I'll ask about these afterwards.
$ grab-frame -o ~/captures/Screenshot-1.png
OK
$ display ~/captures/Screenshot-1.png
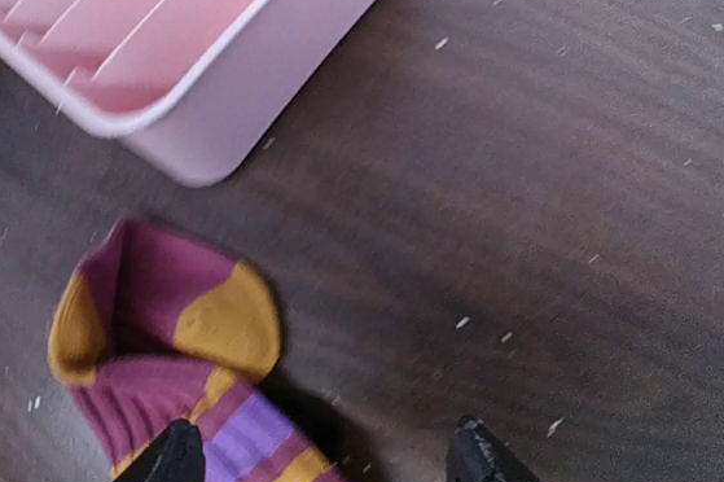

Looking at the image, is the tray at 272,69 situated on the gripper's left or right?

left

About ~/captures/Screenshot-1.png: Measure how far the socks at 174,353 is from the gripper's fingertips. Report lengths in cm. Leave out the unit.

10.9

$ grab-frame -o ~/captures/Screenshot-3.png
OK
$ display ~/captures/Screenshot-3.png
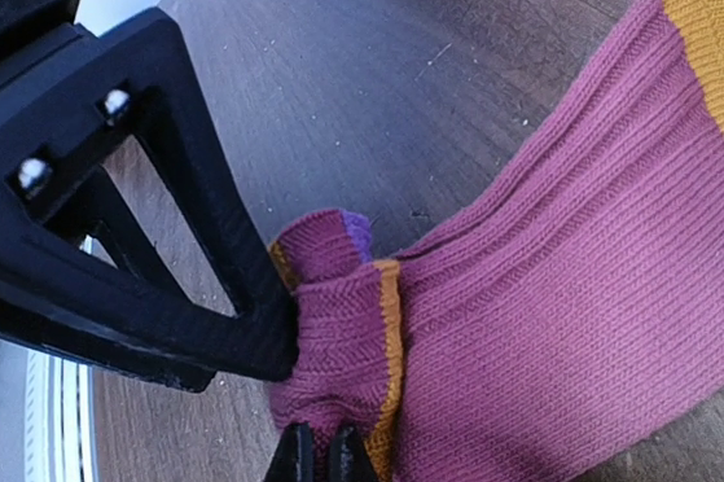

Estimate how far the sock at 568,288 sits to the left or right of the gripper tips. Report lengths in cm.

4.9 to the right

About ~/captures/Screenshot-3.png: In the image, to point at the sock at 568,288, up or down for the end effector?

up

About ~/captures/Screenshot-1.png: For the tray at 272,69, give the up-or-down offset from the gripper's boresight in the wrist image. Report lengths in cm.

6.7 up

